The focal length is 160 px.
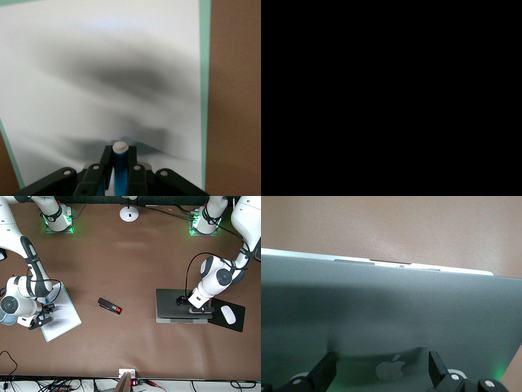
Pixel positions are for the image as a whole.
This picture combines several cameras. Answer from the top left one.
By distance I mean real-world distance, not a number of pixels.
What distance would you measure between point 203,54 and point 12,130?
214 mm

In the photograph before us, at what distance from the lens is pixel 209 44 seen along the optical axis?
0.478ft

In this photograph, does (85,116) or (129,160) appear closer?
(129,160)

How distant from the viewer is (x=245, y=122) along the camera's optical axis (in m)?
0.164

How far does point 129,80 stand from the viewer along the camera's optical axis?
6.17 inches

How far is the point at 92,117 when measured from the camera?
0.168 m

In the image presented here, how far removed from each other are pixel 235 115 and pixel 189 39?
90 mm

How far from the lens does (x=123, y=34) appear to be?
5.76 inches

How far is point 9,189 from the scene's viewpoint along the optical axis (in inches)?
7.86

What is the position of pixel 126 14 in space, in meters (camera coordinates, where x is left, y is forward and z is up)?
(0.004, 0.142, 0.074)

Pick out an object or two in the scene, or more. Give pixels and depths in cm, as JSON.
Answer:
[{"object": "blue marker", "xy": [120, 172], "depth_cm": 15.1}]

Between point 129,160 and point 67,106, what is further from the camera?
point 67,106

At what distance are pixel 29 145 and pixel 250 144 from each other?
0.793 ft

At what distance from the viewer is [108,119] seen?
0.168 metres

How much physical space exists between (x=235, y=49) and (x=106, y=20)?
12.1 centimetres

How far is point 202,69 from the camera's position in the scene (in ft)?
0.496

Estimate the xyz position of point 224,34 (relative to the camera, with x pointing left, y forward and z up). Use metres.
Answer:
(-0.085, 0.143, 0.058)

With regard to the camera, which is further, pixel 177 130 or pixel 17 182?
pixel 17 182
